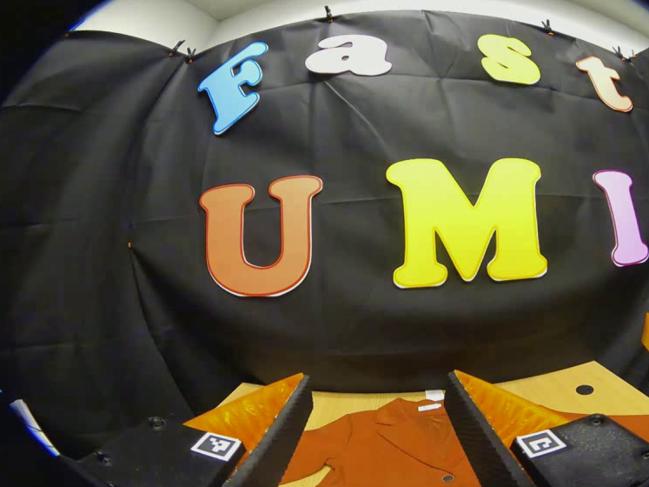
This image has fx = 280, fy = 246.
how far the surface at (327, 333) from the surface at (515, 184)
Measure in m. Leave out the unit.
0.545
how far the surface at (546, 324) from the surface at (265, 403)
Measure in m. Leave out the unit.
0.630
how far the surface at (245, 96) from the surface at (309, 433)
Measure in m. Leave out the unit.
0.953
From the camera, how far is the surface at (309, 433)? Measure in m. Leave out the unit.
0.463
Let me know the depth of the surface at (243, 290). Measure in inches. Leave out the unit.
24.3
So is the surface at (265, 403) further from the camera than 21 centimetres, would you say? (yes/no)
no
